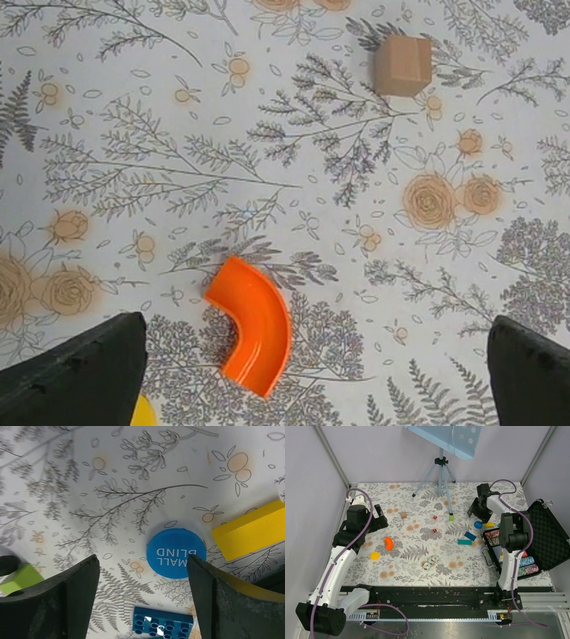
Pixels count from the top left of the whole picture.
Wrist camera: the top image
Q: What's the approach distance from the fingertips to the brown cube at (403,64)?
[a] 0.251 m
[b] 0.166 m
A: [a] 0.251 m
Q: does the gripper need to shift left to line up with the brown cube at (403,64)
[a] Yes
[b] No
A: [b] No
